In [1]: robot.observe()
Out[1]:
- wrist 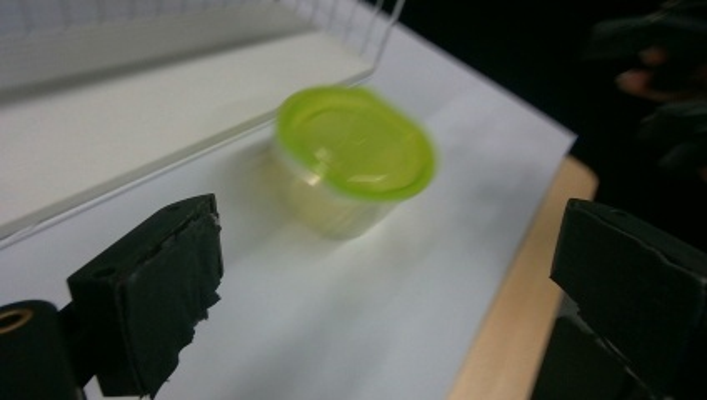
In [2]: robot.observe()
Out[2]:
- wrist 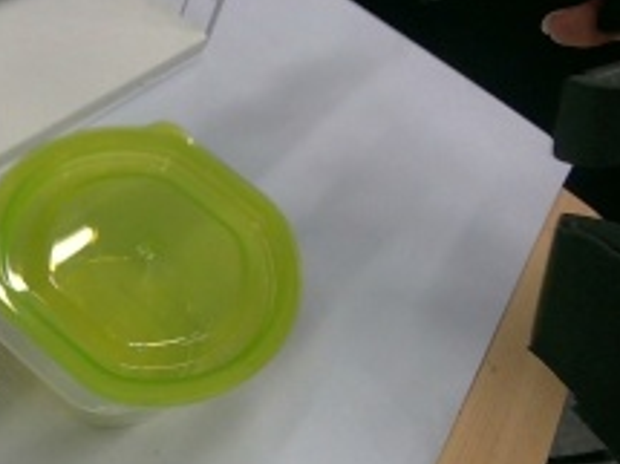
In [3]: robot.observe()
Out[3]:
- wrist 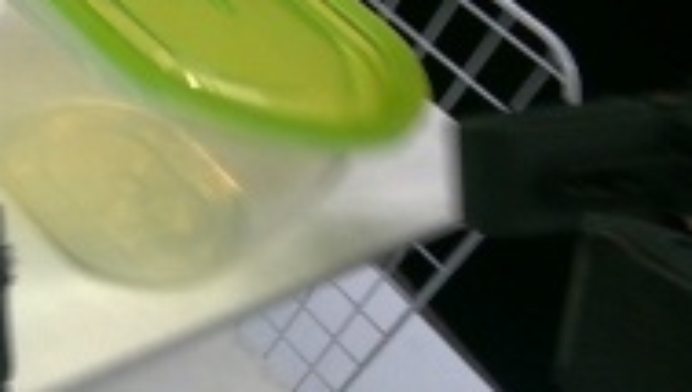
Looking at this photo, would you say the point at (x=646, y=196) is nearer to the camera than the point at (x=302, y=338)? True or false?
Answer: true
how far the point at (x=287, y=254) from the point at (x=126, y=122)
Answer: ~80 millimeters
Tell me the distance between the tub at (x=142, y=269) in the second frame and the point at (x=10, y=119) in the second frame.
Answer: ~121 millimeters
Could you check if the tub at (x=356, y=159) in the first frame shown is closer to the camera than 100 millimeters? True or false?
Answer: false
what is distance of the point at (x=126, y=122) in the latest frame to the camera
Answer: ~170 millimeters
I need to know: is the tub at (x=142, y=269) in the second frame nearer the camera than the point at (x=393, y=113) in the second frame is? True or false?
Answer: true
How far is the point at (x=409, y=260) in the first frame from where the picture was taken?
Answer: ~258 millimeters
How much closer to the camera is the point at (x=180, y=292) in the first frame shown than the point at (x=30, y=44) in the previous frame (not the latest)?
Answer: 226 millimeters
